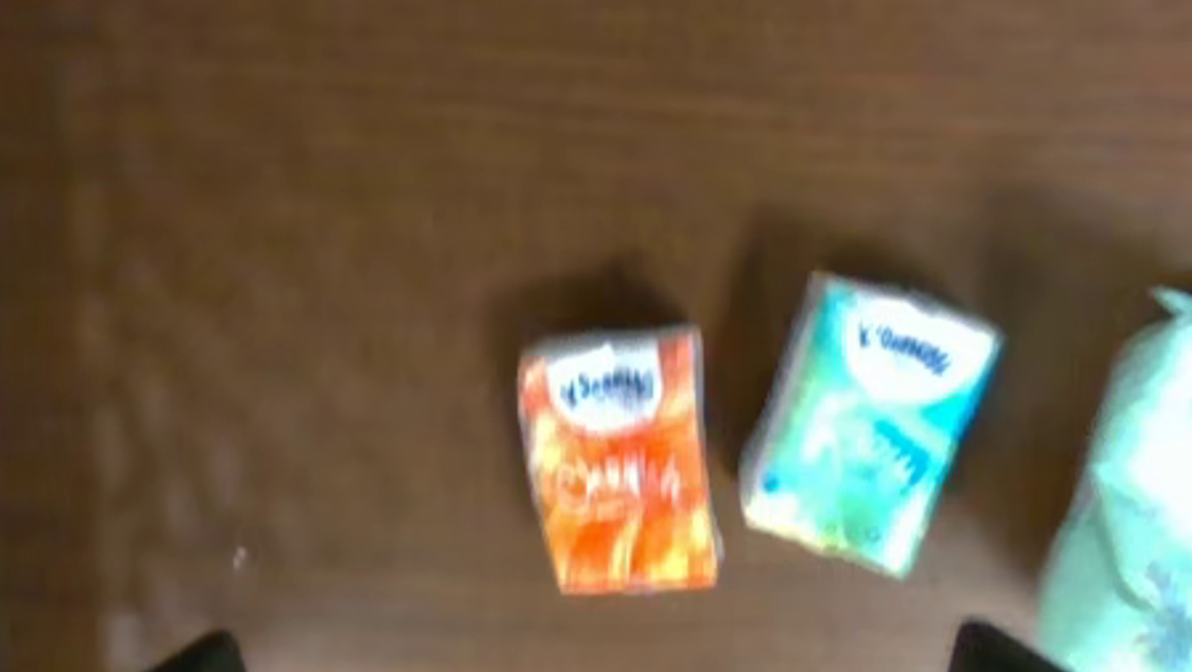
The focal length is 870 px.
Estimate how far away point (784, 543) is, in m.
0.281
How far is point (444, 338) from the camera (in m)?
0.280
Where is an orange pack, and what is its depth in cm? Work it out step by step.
Location: (611, 383)
Edges: (605, 336), (629, 590)
Span in pixels = √((629 − 605)² + (590 − 336)²) = 255 px
Real span ≈ 7.9 cm
Depth = focal length × real span ÷ span in pixels = 870 × 7.9 ÷ 255 = 27.0 cm
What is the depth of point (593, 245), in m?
0.270
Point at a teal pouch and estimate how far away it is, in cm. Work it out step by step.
Location: (888, 357)
Edges: (816, 548), (912, 295)
Span in pixels = √((912 − 816)² + (548 − 295)²) = 271 px
Real span ≈ 7.7 cm
Depth = focal length × real span ÷ span in pixels = 870 × 7.7 ÷ 271 = 24.7 cm
